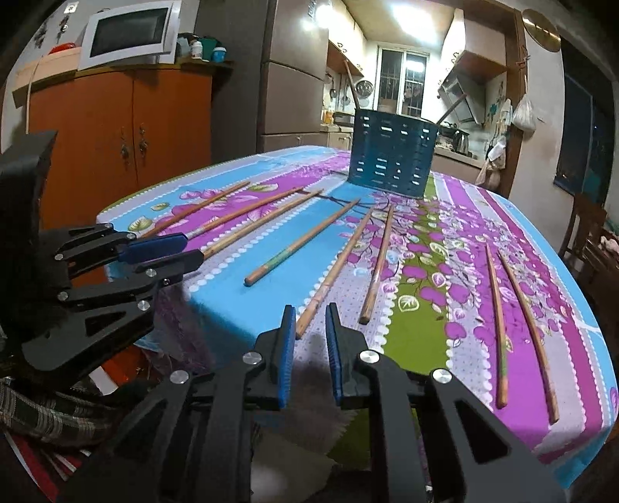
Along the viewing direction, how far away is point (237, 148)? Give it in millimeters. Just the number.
1028

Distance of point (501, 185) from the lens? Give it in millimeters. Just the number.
1158

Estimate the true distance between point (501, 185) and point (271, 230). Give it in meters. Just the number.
1.67

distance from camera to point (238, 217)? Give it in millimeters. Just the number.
270

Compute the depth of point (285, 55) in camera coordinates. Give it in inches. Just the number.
31

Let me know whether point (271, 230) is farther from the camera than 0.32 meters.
No.

